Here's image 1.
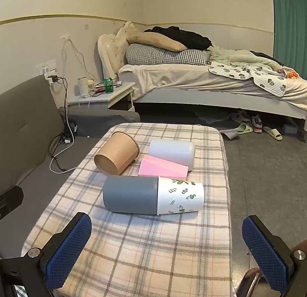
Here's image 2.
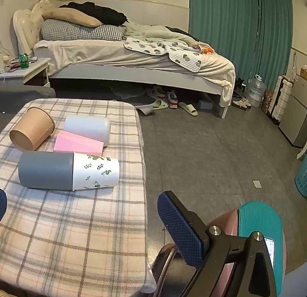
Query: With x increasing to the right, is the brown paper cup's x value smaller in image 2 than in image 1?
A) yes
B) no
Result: A
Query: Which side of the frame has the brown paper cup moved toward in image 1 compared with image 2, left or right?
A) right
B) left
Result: A
